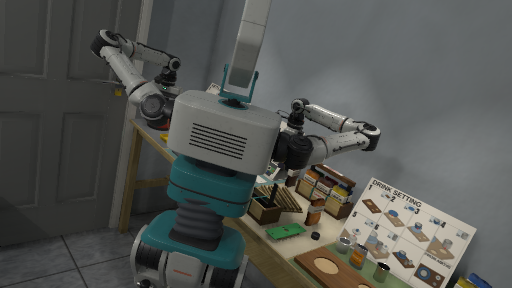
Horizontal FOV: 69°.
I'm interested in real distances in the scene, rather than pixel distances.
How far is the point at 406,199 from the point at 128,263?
64.81 inches

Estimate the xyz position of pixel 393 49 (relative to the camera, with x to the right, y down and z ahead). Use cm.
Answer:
(59.9, -41.2, 163.7)

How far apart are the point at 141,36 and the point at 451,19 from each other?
5.101ft

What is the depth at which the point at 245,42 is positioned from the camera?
1033mm

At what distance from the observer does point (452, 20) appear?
1.455 meters

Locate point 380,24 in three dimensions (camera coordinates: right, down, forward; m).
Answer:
(0.556, -0.533, 1.677)

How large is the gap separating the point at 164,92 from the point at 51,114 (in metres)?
0.822

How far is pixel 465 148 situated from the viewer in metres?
1.439

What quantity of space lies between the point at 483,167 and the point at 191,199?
107.3 centimetres

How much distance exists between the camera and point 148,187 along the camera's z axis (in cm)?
273.6

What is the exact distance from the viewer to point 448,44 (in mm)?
1469

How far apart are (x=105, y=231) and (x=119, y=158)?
52.1 cm

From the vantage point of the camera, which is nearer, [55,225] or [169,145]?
[169,145]

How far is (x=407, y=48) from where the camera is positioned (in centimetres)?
159.1

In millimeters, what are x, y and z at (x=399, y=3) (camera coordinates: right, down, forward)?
(614, -602, 1609)

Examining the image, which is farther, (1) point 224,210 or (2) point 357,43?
(2) point 357,43

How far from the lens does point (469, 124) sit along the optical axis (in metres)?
1.425

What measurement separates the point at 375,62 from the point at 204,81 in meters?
1.321

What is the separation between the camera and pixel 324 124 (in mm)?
1460

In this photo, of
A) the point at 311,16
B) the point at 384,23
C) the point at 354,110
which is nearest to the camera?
the point at 384,23

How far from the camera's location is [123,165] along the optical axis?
2.388 metres

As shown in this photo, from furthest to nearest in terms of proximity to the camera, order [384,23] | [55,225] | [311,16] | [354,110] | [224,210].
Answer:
[55,225]
[311,16]
[354,110]
[384,23]
[224,210]

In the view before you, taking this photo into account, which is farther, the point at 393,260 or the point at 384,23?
the point at 384,23
